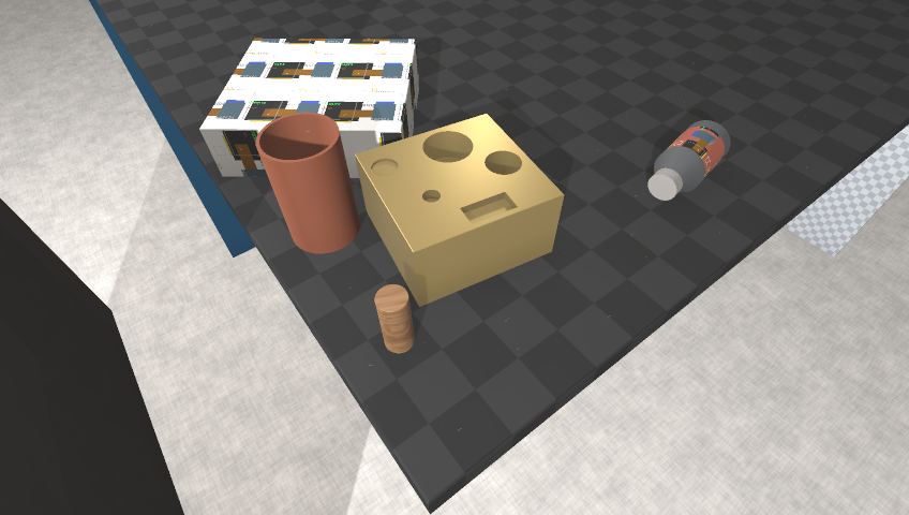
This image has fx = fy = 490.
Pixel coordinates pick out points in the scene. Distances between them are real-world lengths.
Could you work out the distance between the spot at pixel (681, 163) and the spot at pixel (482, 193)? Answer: 21.8 cm.
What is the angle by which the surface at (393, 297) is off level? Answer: 0 degrees.
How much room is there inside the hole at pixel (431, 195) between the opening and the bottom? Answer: 1.0 cm.
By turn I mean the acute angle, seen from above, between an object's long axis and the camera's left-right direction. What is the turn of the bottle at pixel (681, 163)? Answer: 47 degrees.
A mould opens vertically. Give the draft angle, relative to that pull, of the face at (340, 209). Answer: 0 degrees.
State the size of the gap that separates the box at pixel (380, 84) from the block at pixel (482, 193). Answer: 2.7 cm.
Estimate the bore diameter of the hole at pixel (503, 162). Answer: 3.4 cm.
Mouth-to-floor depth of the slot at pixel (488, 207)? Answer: 0.8 cm.
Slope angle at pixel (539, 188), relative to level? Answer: 0 degrees.
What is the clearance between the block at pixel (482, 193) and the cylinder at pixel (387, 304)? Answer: 2.4 cm.
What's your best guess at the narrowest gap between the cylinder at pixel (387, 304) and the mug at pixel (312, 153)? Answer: 10.8 cm.
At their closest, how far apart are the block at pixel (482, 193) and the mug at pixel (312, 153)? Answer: 1.0 cm.
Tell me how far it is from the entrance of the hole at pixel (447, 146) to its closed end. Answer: 3.1 cm.
